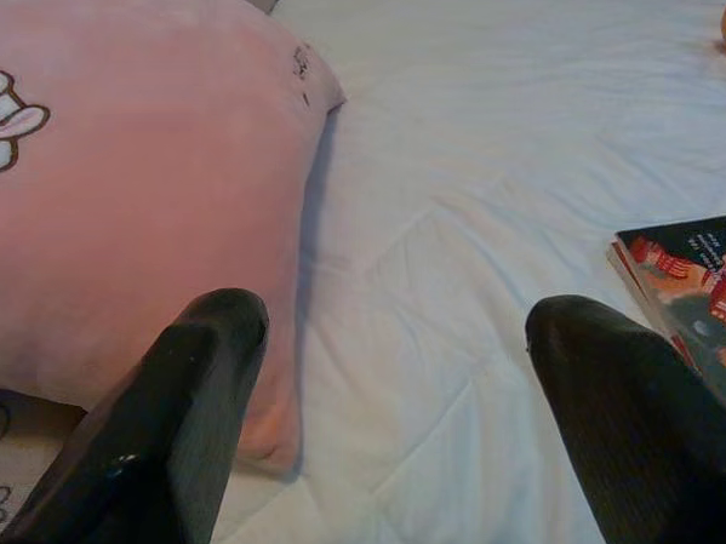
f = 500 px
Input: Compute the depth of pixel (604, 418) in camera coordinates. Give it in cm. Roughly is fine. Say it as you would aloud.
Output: seven centimetres
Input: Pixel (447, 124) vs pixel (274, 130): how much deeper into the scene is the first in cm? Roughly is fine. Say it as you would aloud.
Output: sixteen centimetres
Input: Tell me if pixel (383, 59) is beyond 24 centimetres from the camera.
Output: yes
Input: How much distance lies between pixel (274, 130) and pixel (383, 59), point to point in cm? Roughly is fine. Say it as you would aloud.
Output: thirty-four centimetres
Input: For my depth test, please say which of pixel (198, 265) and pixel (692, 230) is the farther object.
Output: pixel (692, 230)
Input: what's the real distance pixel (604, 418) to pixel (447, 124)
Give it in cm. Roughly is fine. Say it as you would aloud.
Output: forty-two centimetres
